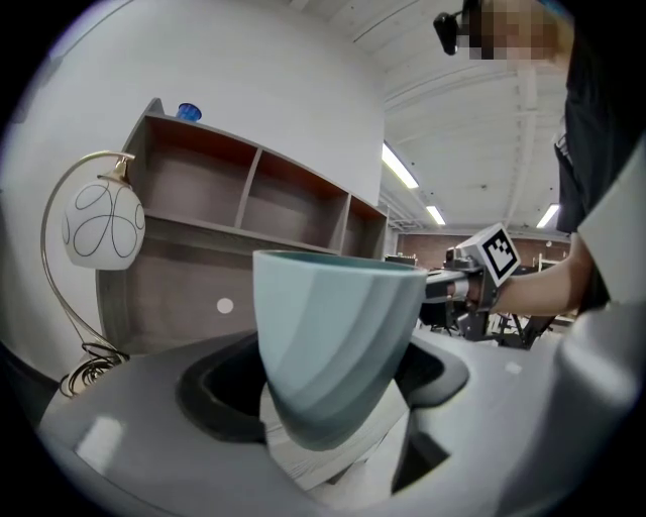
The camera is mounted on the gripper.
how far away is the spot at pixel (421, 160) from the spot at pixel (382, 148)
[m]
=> around 1.94 metres
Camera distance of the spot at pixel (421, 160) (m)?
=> around 2.00 metres
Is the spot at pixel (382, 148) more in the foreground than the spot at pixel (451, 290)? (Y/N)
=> N
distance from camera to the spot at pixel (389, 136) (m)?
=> around 1.74 metres
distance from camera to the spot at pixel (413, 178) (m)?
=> around 1.96 metres
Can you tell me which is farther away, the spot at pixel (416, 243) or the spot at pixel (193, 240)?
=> the spot at pixel (416, 243)
